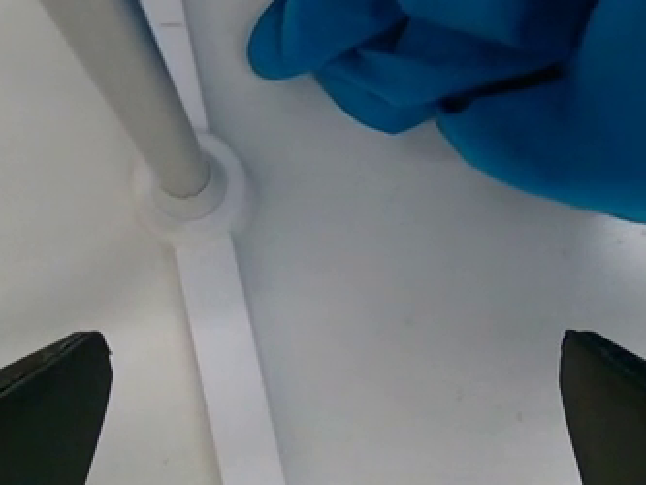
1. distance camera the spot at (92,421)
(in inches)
5.8 inches.
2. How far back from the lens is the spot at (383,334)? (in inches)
15.1 inches.
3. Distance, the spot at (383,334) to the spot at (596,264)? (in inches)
4.6 inches.
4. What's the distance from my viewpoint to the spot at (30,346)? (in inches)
15.3 inches.
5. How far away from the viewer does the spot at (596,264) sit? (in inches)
15.3 inches.
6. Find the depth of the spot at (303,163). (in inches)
15.9 inches.
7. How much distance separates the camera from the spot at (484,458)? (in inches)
14.6 inches.
